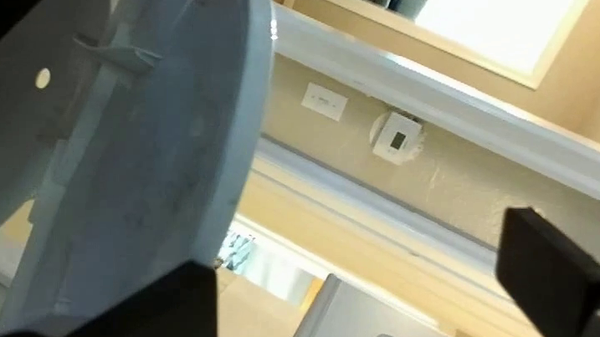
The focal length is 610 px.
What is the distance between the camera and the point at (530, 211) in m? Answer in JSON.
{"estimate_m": 0.16}
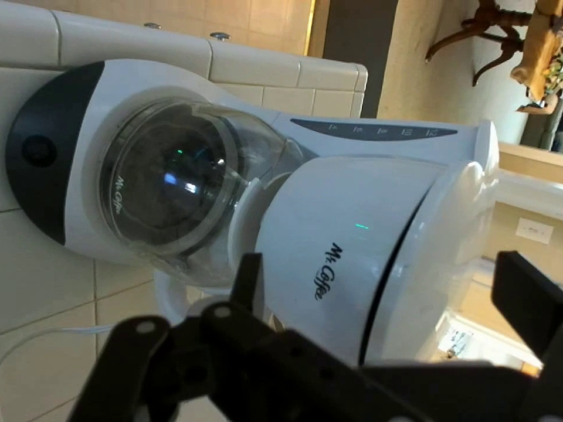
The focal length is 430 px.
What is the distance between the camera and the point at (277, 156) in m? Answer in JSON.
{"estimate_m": 0.29}
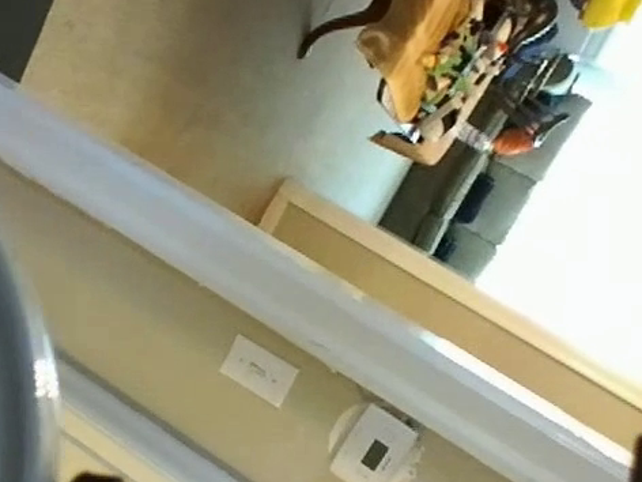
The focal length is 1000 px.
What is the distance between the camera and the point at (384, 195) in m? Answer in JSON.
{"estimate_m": 6.95}
